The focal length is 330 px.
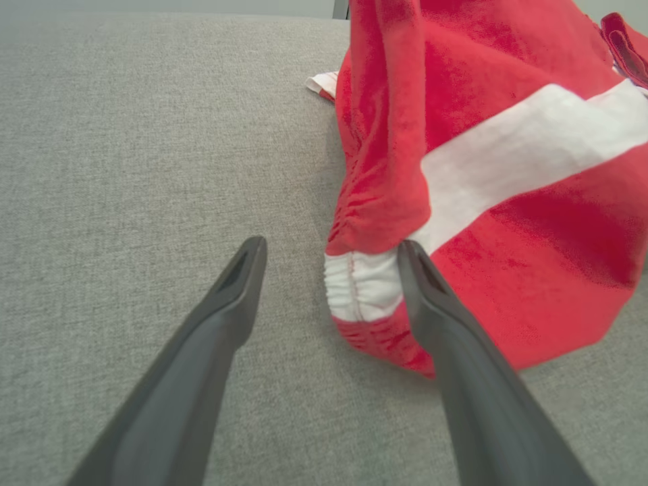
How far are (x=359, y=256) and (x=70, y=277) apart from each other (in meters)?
0.12

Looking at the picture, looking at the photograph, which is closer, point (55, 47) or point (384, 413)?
point (384, 413)

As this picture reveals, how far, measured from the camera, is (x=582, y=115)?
0.11 metres

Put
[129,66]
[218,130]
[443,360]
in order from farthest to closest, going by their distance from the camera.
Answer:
1. [129,66]
2. [218,130]
3. [443,360]

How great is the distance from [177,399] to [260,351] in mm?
68

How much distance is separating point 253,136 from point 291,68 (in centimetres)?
9.0

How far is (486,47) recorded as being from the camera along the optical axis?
116 millimetres

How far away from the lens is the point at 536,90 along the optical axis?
0.11 meters

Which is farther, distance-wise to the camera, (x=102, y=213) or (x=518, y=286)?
(x=102, y=213)

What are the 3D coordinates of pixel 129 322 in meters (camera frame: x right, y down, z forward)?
(-0.075, 0.031, 0.125)

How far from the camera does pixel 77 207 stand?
0.15m

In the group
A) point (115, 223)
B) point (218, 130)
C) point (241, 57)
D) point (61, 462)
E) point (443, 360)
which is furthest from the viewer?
point (241, 57)

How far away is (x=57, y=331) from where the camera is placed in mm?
119

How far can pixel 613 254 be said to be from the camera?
12.7 cm

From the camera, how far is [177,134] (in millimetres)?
184

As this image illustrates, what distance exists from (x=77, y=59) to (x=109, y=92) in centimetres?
5.4

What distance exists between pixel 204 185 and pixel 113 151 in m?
0.06

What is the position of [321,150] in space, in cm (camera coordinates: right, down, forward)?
(-0.1, -5.5, 19.4)

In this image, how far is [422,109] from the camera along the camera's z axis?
0.09 meters

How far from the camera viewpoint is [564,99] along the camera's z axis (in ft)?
0.37

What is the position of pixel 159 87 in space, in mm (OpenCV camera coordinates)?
(-107, -101, 207)

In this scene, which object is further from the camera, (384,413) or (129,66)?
(129,66)
